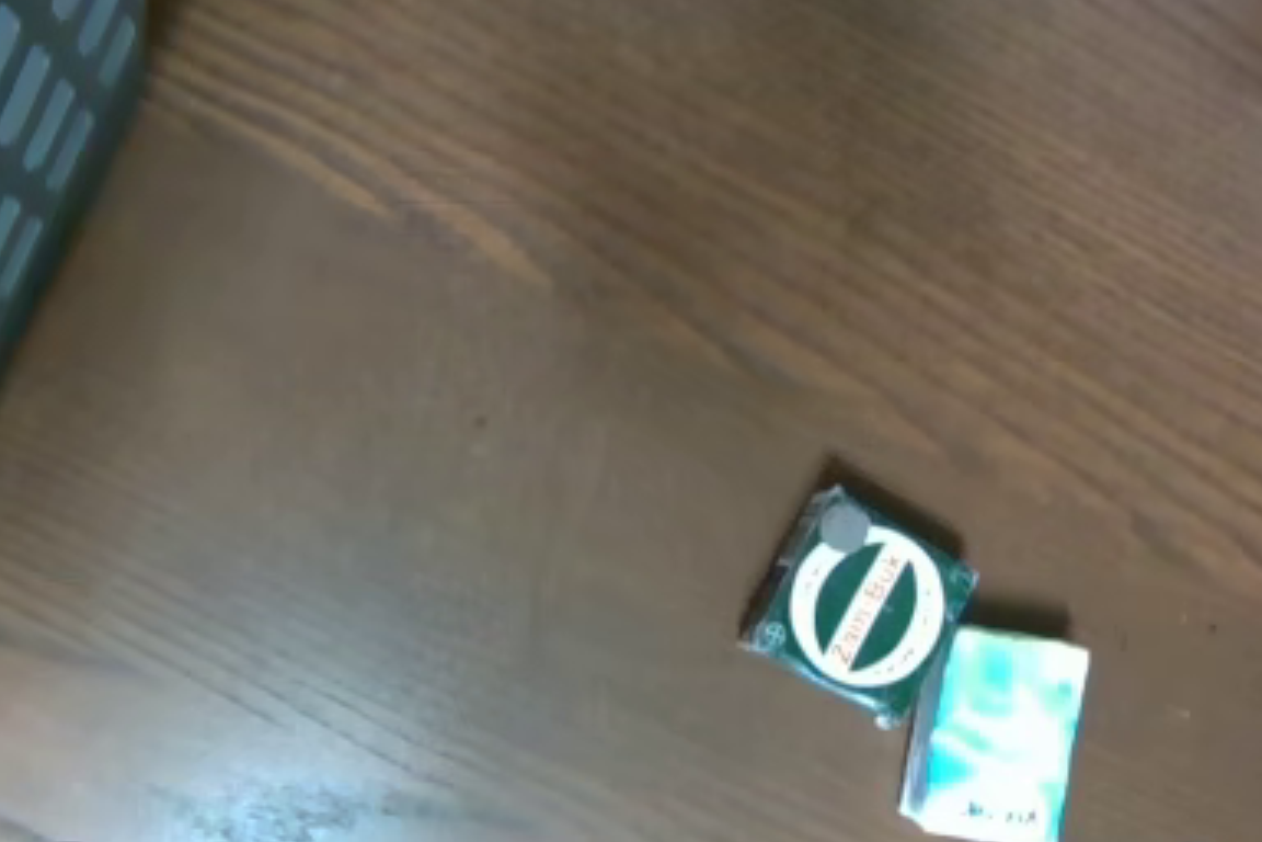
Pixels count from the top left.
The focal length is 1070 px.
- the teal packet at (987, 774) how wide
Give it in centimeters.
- roughly 5.5 centimetres
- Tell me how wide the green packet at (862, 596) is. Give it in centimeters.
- roughly 6.6 centimetres
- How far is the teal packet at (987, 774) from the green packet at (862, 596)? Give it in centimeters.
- roughly 7.7 centimetres
